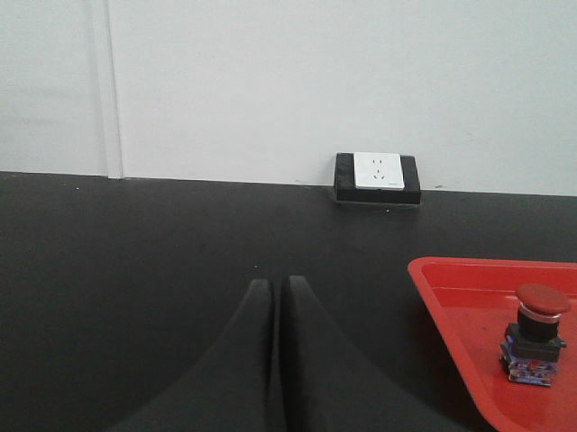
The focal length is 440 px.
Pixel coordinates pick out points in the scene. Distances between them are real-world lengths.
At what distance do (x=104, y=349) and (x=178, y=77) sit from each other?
1.824 feet

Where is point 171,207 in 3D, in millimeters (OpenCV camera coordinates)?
(-177, 18, 735)

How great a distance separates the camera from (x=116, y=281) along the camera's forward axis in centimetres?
50.7

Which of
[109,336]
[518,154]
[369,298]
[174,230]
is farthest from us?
[518,154]

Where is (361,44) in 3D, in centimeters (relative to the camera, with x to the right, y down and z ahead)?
(14.4, -26.7, 78.6)

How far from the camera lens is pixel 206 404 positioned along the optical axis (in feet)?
0.212

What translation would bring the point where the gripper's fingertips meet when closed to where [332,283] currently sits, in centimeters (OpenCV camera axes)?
(6.1, 7.1, 39.4)

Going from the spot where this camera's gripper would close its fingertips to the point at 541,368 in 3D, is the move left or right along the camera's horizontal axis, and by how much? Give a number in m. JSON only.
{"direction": "right", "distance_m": 0.209}

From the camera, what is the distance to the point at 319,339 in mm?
85

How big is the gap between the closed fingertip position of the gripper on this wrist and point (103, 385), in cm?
29.4

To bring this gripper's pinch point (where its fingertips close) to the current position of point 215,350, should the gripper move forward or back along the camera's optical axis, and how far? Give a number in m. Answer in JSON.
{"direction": "back", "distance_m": 0.038}

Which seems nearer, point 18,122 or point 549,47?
point 549,47

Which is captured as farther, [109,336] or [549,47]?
[549,47]

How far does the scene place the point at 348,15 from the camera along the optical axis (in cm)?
77.1

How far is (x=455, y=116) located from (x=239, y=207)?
42.9 centimetres

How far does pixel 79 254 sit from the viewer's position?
0.567 m

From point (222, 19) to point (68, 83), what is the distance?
0.313 metres

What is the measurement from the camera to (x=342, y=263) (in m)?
0.564

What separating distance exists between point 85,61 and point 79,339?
58.6 cm

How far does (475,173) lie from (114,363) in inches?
28.50

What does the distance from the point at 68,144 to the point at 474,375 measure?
2.665 ft

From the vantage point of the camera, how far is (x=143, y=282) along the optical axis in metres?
0.507

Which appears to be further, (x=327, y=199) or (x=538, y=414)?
(x=327, y=199)

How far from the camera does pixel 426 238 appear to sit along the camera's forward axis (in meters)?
0.649

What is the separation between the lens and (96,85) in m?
0.833

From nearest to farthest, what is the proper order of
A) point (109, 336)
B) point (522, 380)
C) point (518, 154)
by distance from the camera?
point (522, 380), point (109, 336), point (518, 154)

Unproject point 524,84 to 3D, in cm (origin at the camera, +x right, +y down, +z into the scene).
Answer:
(43.3, -19.9, 79.6)
